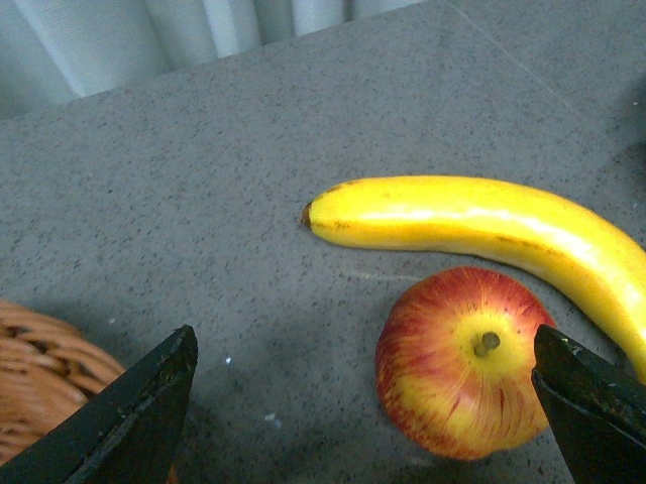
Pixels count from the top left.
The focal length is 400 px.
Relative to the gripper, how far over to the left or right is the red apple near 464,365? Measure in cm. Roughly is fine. Roughly 4 cm to the right.
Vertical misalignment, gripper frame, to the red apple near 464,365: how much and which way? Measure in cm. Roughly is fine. That's 3 cm down, gripper frame.
